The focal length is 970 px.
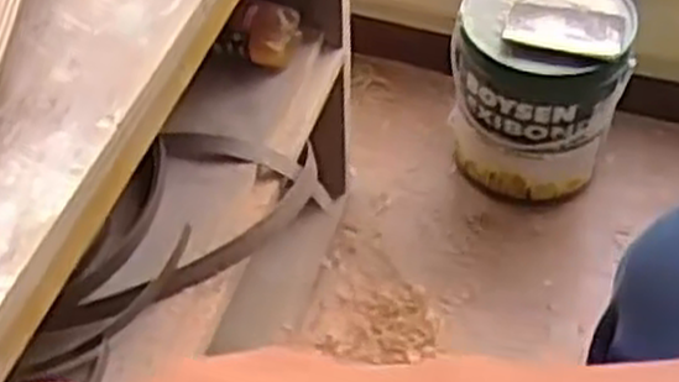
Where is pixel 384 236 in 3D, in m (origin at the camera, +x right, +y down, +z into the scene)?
(0.047, 0.049, 1.052)

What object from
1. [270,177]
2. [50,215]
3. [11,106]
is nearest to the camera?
[50,215]

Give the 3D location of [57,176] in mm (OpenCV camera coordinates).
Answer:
(-140, -7, 481)

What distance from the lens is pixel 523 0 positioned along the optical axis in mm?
983

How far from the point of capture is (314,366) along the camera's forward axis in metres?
0.328

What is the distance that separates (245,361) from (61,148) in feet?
0.683

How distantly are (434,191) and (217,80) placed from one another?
35.5cm

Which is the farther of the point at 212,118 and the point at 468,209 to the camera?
the point at 468,209

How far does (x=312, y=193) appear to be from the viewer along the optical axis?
83.9cm

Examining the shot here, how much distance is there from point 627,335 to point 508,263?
50.6 cm

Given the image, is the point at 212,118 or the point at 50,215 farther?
the point at 212,118

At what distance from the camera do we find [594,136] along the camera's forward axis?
3.241ft

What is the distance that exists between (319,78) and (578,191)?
0.349 m

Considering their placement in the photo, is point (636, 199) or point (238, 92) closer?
point (238, 92)

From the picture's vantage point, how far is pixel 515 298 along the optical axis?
3.300ft

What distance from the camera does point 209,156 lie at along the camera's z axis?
79.8cm

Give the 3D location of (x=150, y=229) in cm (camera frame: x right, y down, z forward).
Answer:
(-14.6, 2.9, 75.3)

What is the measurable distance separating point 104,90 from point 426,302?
54.1 cm

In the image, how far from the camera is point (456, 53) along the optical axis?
39.08 inches

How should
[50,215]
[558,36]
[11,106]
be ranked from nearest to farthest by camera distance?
[50,215]
[11,106]
[558,36]

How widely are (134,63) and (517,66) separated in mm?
494

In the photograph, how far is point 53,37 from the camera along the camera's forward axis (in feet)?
1.789

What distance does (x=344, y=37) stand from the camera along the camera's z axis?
89.9cm
